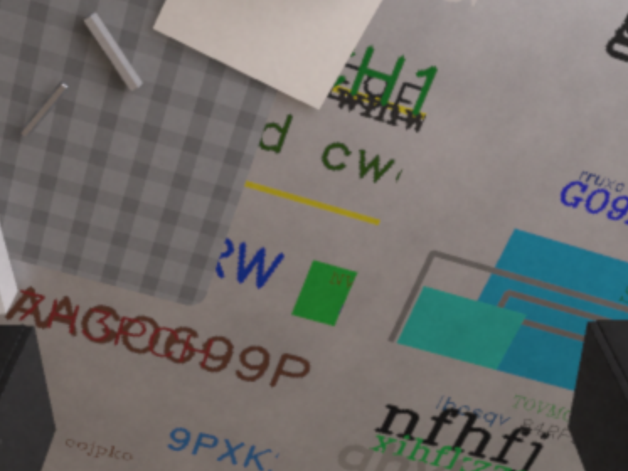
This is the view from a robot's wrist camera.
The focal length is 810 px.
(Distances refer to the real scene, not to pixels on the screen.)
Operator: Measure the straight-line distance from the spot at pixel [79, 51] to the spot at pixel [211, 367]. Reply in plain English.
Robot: The spot at pixel [79, 51] and the spot at pixel [211, 367] are 202 millimeters apart.
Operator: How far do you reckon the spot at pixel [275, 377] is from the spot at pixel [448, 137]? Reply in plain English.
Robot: A string stretched from the spot at pixel [275, 377] to the spot at pixel [448, 137] would measure 180 millimeters.
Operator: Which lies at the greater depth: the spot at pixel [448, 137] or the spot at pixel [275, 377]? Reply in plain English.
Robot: Of the spot at pixel [448, 137] and the spot at pixel [275, 377], the more remote from the camera is the spot at pixel [275, 377].
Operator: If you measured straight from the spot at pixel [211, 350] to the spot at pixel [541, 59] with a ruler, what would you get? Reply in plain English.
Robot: The Euclidean distance from the spot at pixel [211, 350] to the spot at pixel [541, 59] measures 245 millimeters.
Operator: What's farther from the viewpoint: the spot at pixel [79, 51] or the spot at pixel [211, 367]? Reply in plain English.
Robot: Of the spot at pixel [79, 51] and the spot at pixel [211, 367], the more distant from the viewpoint is the spot at pixel [211, 367].
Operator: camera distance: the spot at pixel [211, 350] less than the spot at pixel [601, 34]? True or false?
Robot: False.
